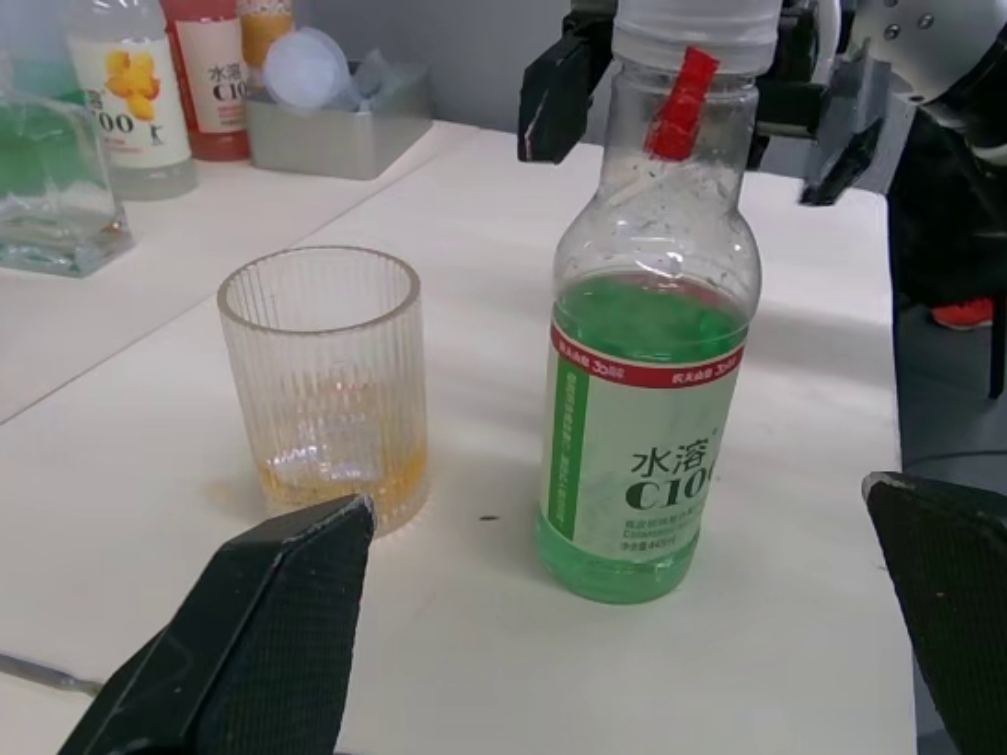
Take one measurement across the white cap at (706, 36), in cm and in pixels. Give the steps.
True span ≈ 4.0 cm
Edges: (613, 36), (775, 36)
Apparent span = 775 − 613 = 162 px
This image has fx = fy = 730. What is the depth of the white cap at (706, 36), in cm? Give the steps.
Distance from the camera = focal length × true span ÷ apparent span = 730 × 4.0 ÷ 162 = 18.0 cm
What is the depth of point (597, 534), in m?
0.250
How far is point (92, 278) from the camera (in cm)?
43.6
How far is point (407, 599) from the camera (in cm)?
26.1
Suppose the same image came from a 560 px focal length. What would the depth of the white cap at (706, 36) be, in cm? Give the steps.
Distance from the camera = focal length × true span ÷ apparent span = 560 × 4.0 ÷ 162 = 13.8 cm
